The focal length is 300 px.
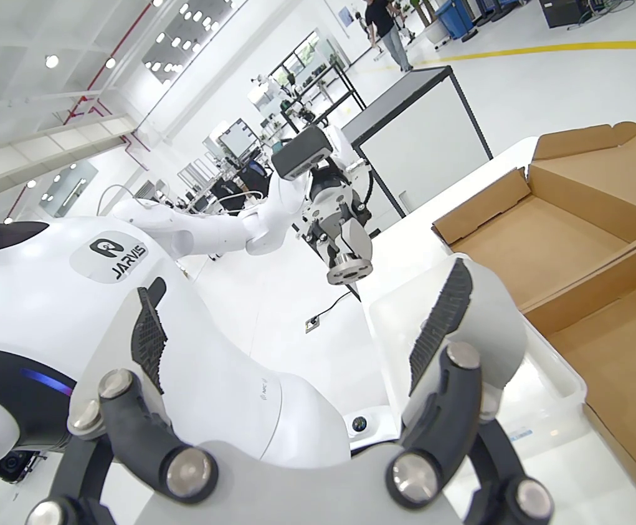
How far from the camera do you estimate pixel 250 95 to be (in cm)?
538.4

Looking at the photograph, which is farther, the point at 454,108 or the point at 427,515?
the point at 454,108

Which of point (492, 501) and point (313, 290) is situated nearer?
point (492, 501)

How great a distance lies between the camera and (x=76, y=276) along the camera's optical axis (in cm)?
29.6

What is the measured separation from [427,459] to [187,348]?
380 mm

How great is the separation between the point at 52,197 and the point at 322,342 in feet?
20.330

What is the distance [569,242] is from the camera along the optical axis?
0.517 m

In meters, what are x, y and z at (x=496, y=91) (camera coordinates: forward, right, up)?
(2.823, 1.671, 1.603)

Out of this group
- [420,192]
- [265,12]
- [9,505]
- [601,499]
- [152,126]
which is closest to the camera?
[601,499]

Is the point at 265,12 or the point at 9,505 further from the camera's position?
the point at 265,12

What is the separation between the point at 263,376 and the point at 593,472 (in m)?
0.441

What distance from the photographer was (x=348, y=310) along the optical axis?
7.009 feet

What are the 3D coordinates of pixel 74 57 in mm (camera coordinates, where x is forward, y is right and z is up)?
(4309, -3775, 3178)

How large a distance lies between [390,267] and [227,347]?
0.513 meters

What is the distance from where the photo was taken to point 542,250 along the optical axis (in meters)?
0.541

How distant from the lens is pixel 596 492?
0.285m

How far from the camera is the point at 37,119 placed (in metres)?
4.548

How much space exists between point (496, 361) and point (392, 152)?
1.024 m

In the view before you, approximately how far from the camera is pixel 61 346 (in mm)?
262

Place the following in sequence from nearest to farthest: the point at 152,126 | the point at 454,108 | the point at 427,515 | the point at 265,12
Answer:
the point at 427,515, the point at 454,108, the point at 265,12, the point at 152,126

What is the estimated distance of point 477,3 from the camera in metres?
3.318

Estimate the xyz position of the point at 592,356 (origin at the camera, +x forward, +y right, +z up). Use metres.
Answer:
(0.378, 0.358, -0.123)

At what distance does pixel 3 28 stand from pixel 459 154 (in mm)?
5269
